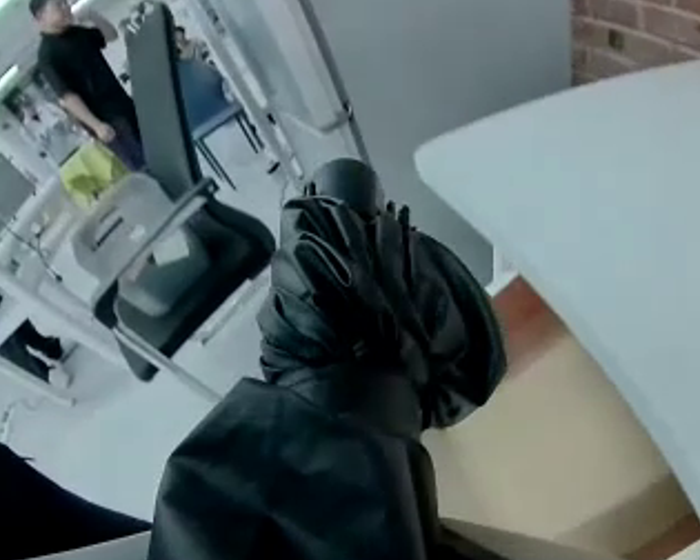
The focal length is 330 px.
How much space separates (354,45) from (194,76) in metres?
1.867

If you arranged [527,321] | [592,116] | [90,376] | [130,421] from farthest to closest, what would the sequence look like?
[90,376] → [130,421] → [527,321] → [592,116]

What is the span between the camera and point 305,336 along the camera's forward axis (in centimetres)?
10.5

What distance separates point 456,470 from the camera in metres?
0.322

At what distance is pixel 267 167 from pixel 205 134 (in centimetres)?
42.2

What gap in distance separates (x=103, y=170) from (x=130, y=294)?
7.889ft

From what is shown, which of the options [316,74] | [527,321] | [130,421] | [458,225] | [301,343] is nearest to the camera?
[301,343]

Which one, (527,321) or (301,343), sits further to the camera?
(527,321)

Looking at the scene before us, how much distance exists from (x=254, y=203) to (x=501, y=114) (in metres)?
1.783

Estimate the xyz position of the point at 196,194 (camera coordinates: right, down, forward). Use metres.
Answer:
(-0.294, -0.175, 0.624)

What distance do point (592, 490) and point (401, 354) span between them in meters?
0.317

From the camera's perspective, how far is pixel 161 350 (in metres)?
0.708

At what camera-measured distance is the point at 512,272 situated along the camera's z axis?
0.328m

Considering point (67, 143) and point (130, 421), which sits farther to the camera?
point (67, 143)

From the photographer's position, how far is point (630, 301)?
0.144 m

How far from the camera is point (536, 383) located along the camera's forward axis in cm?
34.0

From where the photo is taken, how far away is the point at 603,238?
168 mm

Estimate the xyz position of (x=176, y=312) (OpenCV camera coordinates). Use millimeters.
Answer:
(-422, 67, 757)

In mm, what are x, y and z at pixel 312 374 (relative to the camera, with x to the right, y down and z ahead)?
(-12, 29, 100)

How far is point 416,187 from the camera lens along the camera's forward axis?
2.118ft

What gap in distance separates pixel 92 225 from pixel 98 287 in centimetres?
48.1

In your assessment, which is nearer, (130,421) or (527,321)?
(527,321)

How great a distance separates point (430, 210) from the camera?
2.272 feet
